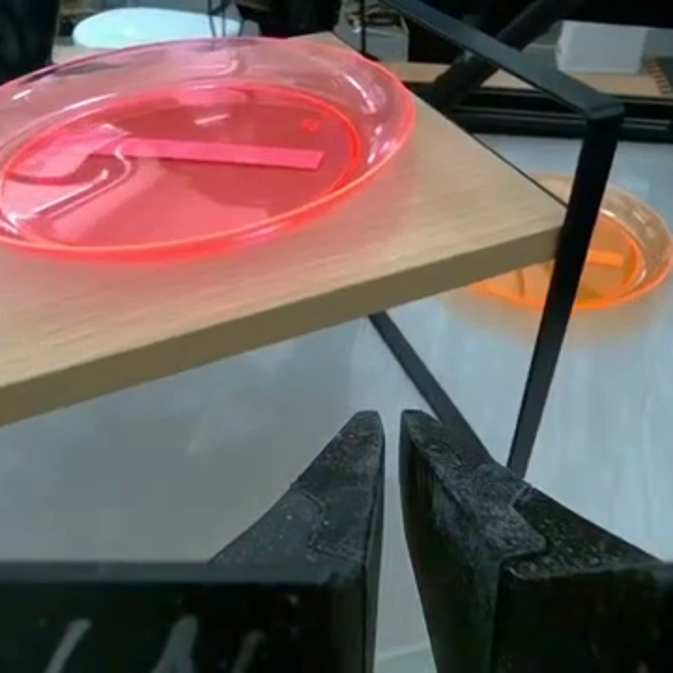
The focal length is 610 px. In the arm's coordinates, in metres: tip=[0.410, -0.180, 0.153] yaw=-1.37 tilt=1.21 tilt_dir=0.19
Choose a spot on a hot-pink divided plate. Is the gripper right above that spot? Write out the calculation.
Hot-pink divided plate: pixel (159, 150)
Spot straight below the gripper: below the picture
Error right in the picture ≈ -0.072 m
Error up in the picture ≈ 0.135 m
Picture right, in the arm's axes = (cos(yaw), sin(yaw)) = (cos(-1.37), sin(-1.37)) = (0.199, -0.980)
Picture up, in the arm's axes = (-sin(yaw), cos(yaw)) = (0.980, 0.199)
Move = error right × picture right + error up × picture up = -0.072 × (0.199, -0.980) + 0.135 × (0.980, 0.199) = (0.118, 0.097) m
New position = tip + move = (0.410, -0.180) + (0.118, 0.097) = (0.528, -0.083) m
Distance to move = √(0.118² + 0.097²) = 0.153 m
Lined up (within 0.02 m)? 0.153 ≥ 0.02, so no
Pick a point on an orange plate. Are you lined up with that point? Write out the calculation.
Orange plate: pixel (629, 258)
Spot straight below the gripper: below the picture
Error right in the picture ≈ 0.181 m
Error up in the picture ≈ 0.262 m
Picture right, in the arm's axes = (cos(yaw), sin(yaw)) = (cos(-1.37), sin(-1.37)) = (0.199, -0.980)
Picture up, in the arm's axes = (-sin(yaw), cos(yaw)) = (0.980, 0.199)
Move = error right × picture right + error up × picture up = 0.181 × (0.199, -0.980) + 0.262 × (0.980, 0.199) = (0.293, -0.125) m
New position = tip + move = (0.410, -0.180) + (0.293, -0.125) = (0.703, -0.305) m
Distance to move = √(0.293² + (-0.125)²) = 0.319 m
Lined up (within 0.02 m)? 0.319 ≥ 0.02, so no
